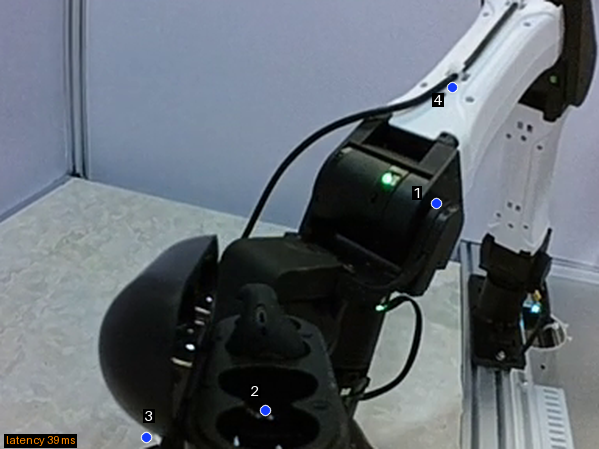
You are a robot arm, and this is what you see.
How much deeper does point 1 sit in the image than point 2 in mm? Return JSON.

{"estimate_mm": 204}

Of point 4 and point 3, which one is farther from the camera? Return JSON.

{"estimate": "point 3"}

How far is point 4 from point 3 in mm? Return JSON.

{"estimate_mm": 398}

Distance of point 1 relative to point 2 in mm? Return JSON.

{"estimate_mm": 222}

